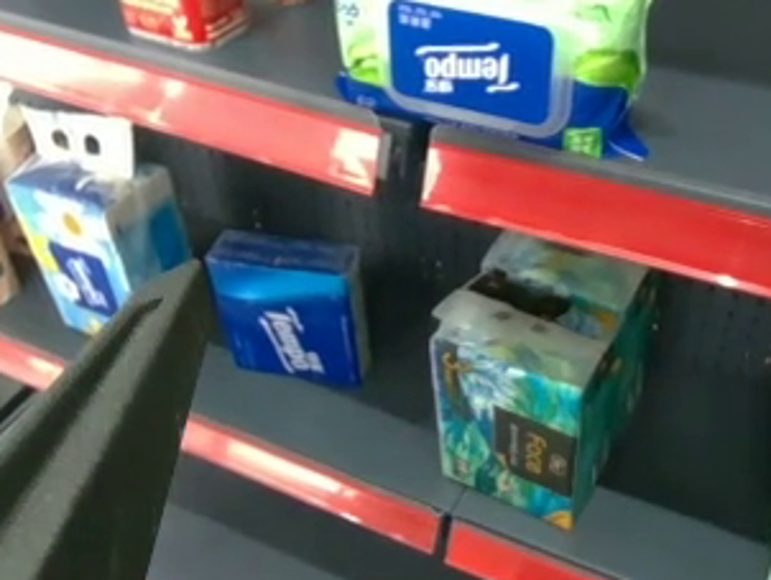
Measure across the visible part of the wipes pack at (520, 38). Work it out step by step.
Physical span ~ 17.1 cm
Edges: (338, 18), (643, 52)
Span in the image = sqrt((643 - 338)**2 + (52 - 18)**2) = 307 px
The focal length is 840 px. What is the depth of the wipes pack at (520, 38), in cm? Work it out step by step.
Depth = focal length * physical span / span in the image = 840 * 17.1 / 307 = 46.8 cm
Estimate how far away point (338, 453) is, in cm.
84.3
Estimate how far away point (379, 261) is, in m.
1.04
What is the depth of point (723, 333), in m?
0.88
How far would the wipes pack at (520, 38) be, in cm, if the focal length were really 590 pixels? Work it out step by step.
Depth = focal length * physical span / span in the image = 590 * 17.1 / 307 = 32.9 cm
